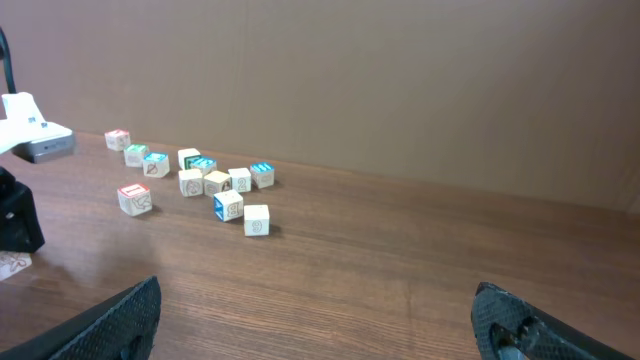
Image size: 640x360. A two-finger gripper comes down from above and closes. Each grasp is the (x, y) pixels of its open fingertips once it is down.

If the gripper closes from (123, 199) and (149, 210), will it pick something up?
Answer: Yes

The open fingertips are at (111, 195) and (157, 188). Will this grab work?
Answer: No

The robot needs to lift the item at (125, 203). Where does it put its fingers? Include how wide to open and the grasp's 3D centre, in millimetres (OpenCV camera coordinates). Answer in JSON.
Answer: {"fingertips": [[113, 214], [158, 196]], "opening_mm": 64, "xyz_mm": [-244, 35, 438]}

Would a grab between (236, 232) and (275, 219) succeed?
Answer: Yes

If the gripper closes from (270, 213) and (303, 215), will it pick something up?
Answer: No

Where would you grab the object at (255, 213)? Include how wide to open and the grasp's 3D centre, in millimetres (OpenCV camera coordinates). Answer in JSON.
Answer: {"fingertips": [[236, 225], [276, 225]], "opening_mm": 50, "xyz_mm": [-79, 60, 425]}

